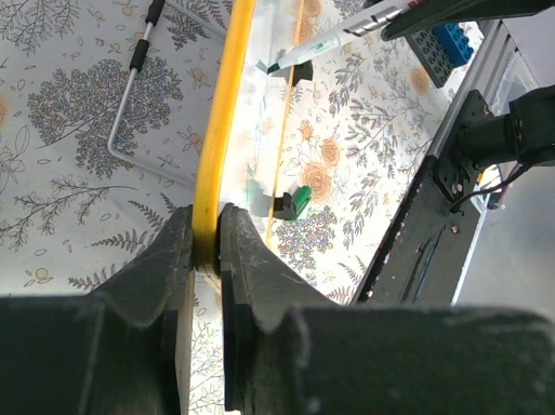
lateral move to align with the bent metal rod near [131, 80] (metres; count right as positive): -0.069
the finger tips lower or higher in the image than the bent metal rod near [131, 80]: lower
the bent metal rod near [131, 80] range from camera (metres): 0.374
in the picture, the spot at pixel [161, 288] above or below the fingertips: below
